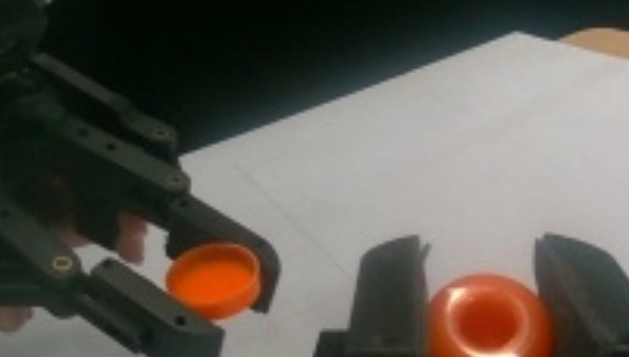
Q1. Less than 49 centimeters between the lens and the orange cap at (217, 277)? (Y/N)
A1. Y

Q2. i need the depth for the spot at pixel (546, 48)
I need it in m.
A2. 0.567

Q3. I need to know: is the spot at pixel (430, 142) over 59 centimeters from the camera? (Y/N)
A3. N

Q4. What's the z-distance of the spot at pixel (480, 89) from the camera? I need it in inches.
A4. 20.4

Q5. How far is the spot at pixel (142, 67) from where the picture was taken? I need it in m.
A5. 0.799

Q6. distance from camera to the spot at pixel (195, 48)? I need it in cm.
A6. 82.2

